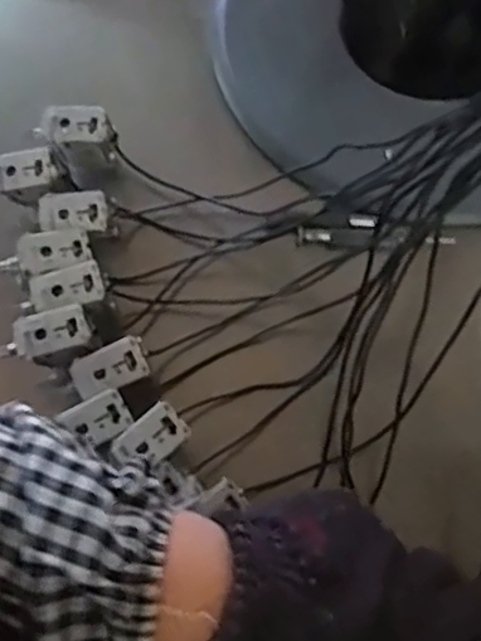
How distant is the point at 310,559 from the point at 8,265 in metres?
0.241

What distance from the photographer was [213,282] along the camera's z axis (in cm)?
50.0

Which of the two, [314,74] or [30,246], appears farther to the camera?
[314,74]

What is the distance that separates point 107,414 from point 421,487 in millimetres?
206

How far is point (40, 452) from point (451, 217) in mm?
315

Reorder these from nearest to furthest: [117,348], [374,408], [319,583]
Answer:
[319,583] → [117,348] → [374,408]

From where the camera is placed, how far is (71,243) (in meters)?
0.432

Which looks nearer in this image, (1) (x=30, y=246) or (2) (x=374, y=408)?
(1) (x=30, y=246)

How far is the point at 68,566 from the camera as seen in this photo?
0.271 meters

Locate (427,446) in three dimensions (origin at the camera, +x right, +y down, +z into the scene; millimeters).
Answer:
(117, 79, 480)

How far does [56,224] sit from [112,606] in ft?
0.765

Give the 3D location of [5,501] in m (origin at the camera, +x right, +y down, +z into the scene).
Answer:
(-0.089, 0.068, 0.288)

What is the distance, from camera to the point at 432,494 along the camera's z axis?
46.8 centimetres

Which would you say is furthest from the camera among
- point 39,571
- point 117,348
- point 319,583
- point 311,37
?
point 311,37

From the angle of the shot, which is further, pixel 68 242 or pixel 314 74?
pixel 314 74

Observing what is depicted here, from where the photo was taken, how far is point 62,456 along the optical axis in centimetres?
29.3

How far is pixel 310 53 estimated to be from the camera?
561 millimetres

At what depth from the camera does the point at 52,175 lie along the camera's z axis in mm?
449

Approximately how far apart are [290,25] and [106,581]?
433mm

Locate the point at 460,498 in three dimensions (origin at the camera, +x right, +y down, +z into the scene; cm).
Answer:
(13.2, 10.7, 46.2)

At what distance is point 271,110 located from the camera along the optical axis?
0.573 metres

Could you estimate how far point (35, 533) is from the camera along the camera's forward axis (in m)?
0.273

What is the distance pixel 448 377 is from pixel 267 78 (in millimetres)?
261
